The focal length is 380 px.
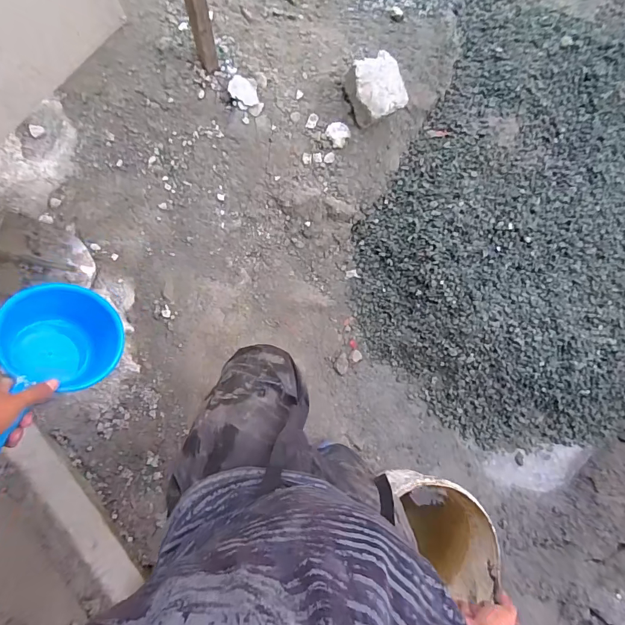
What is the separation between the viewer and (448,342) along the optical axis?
140.4 cm

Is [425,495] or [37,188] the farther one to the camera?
[37,188]

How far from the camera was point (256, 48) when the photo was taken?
1.281 meters

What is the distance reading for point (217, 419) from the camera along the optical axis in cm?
60.0

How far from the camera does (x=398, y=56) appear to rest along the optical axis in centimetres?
142.9

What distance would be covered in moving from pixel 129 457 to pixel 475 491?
1230 mm

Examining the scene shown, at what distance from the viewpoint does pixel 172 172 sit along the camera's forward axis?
1.267m

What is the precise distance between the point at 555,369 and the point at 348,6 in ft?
5.123

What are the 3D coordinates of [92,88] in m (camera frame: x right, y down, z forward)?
(-0.716, -0.730, 1.228)

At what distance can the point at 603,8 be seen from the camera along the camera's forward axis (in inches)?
64.24

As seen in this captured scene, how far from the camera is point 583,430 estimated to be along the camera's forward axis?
151.8cm

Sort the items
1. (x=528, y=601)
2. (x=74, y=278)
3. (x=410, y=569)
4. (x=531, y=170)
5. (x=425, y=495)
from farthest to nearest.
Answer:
1. (x=531, y=170)
2. (x=528, y=601)
3. (x=74, y=278)
4. (x=425, y=495)
5. (x=410, y=569)

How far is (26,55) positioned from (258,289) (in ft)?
2.844

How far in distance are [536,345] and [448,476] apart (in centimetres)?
59.7

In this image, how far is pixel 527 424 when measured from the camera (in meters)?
1.486

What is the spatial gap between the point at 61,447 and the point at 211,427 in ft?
2.503

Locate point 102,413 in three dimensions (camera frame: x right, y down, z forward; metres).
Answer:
(-0.632, 0.304, 1.137)

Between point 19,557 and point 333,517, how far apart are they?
0.779 meters

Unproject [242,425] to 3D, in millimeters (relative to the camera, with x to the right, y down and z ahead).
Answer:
(-111, 181, 602)

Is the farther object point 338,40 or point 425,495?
point 338,40

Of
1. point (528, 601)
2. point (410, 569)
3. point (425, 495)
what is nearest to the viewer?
point (410, 569)

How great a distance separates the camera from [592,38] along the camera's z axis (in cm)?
145.4

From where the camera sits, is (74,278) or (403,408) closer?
(74,278)
